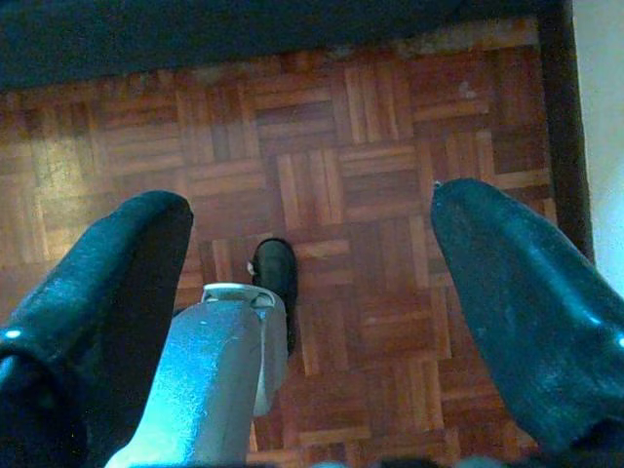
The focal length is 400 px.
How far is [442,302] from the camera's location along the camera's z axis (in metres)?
0.66

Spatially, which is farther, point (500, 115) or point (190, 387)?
point (500, 115)

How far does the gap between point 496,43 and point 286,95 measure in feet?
1.16

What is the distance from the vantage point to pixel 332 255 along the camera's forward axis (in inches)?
26.11

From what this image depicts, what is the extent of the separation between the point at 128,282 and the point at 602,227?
0.71 meters

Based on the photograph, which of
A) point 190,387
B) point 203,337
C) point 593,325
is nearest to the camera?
point 593,325

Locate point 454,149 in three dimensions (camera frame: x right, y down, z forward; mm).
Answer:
(233, -131, 649)

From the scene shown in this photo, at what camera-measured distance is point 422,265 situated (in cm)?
66.0

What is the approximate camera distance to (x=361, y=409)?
677 mm

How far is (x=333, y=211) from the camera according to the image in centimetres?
65.7

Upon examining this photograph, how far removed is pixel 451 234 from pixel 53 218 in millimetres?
744

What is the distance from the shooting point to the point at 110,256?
0.211ft

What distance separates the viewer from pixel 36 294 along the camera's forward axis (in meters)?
0.06

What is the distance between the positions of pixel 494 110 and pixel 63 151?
0.72 metres

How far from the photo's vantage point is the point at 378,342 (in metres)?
0.67

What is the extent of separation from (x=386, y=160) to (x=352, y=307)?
0.836ft

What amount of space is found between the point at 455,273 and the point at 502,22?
698 mm

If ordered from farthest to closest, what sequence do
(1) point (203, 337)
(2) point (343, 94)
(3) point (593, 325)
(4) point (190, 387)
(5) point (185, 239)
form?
(2) point (343, 94) > (1) point (203, 337) > (4) point (190, 387) > (5) point (185, 239) > (3) point (593, 325)

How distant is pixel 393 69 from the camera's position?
0.64m

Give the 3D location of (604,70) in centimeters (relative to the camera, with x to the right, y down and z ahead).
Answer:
(39.6, -21.7, 53.6)

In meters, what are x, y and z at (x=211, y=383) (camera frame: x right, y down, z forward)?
(-0.048, 0.073, 0.184)

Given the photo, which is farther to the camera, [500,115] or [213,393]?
[500,115]
